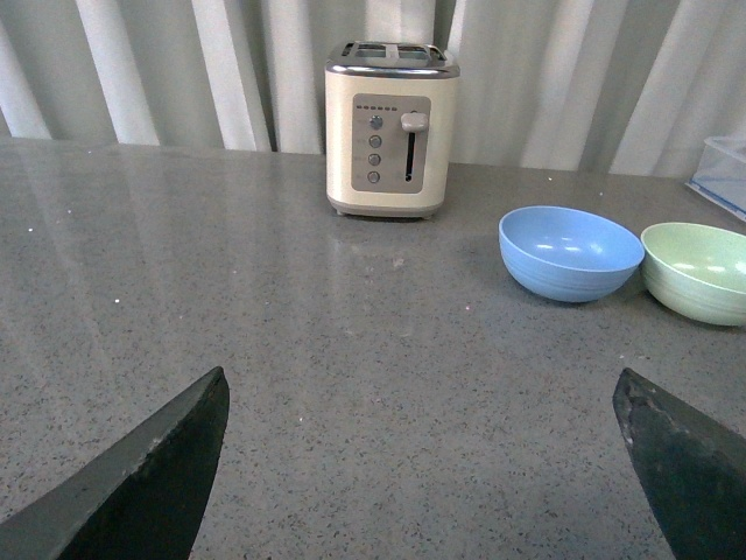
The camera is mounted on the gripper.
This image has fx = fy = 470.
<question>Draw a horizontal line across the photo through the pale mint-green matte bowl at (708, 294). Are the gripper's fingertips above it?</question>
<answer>No.</answer>
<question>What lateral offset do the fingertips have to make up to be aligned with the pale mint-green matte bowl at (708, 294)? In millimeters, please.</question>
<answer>279 millimeters to the right, roughly.</answer>
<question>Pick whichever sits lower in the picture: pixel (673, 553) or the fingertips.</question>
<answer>Pixel (673, 553) is lower in the picture.</answer>
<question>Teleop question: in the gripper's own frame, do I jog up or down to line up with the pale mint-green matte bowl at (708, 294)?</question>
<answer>Go down.</answer>
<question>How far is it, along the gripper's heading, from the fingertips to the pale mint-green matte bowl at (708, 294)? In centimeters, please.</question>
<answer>Approximately 26.1 centimeters.</answer>
